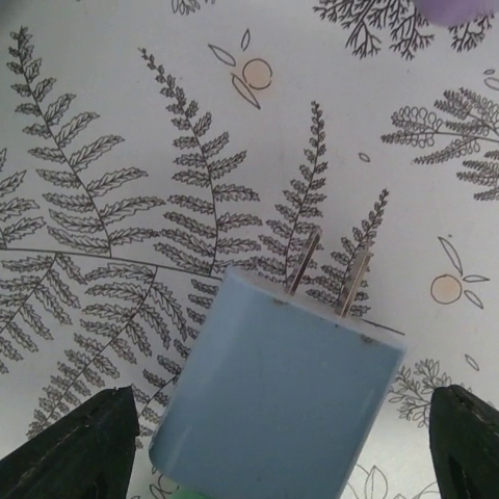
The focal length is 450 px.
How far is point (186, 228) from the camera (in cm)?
11.1
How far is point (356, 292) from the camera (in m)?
0.12
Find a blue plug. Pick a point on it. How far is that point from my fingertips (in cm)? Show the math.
Where the fingertips would meet: at (281, 411), depth ≈ 9.5 cm
Blue plug: at (291, 368), depth ≈ 8.9 cm
Forward = object depth - fingertip depth = 8.9 - 9.5 = -0.6 cm
Right of the fingertips ≈ 0.2 cm
Down from the fingertips ≈ -1.1 cm
Distance = √(forward² + right² + down²) = √((-0.6)² + 0.2² + (-1.1)²) = 1.3 cm
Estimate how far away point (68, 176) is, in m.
0.11
